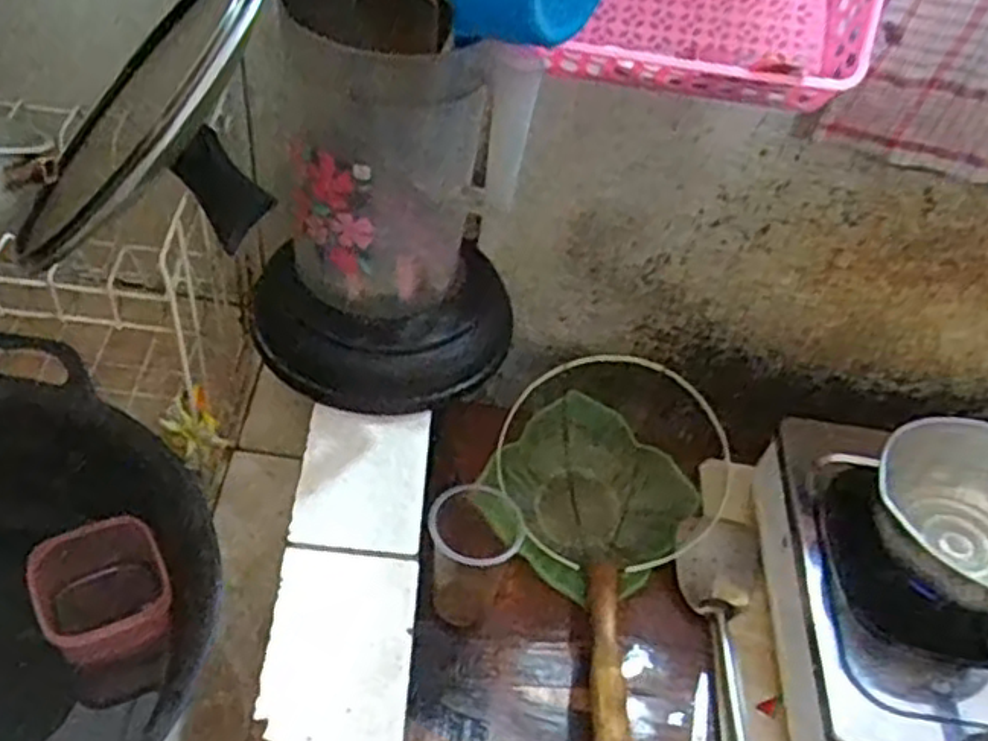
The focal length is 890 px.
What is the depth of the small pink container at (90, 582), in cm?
72.7
